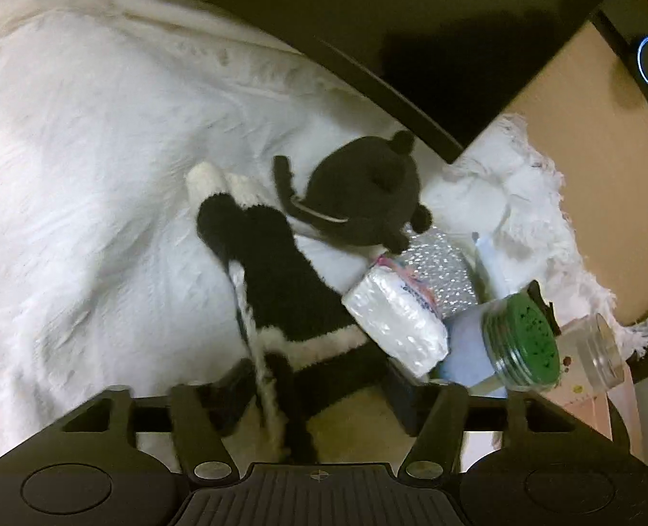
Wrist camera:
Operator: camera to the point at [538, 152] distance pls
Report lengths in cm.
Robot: 31.4cm
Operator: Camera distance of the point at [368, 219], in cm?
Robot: 21.0cm
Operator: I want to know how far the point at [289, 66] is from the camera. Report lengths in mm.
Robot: 272mm
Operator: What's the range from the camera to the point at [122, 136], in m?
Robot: 0.153m
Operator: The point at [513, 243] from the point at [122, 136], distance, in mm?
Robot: 353mm
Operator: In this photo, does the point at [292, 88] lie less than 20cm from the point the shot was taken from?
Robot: no
